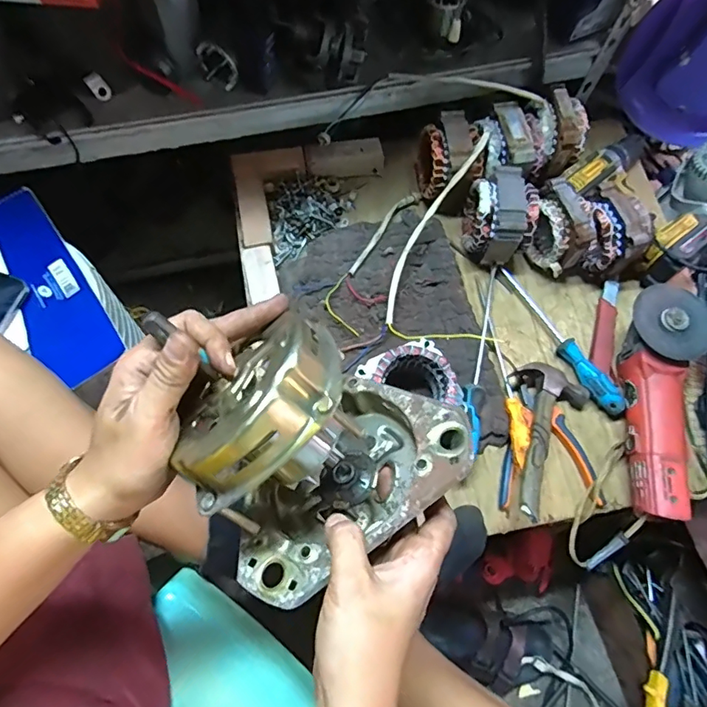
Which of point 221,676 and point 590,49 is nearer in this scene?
point 221,676

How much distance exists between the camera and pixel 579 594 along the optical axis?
87.2cm

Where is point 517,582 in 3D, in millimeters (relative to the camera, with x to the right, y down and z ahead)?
(276, 385, 835)

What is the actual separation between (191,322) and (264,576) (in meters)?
0.158

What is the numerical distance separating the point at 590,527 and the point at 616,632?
0.554 ft

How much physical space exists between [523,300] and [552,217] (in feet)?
0.393

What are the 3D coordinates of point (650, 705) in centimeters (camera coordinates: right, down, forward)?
(41.9, 49.7, 70.1)

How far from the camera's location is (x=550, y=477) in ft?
2.046

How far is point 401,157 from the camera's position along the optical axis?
79.0cm

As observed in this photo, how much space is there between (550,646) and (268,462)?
81.6 centimetres

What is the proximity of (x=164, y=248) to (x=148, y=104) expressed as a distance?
15.37 inches

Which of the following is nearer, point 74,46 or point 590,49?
point 74,46

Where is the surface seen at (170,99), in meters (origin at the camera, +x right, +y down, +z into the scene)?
(-0.265, -0.369, 0.720)

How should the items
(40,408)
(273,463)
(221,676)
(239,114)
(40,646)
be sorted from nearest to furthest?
(273,463) → (40,646) → (40,408) → (221,676) → (239,114)

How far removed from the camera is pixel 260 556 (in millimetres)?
310

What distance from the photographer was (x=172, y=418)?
27.2cm

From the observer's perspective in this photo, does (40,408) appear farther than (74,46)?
No

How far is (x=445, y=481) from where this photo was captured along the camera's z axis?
0.299m

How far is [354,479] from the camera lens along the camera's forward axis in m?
0.346

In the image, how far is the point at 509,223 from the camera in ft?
2.090

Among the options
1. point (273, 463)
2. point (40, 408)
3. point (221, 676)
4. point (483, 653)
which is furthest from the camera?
point (483, 653)

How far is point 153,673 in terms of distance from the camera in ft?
1.501

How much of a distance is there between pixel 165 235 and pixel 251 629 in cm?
82.9
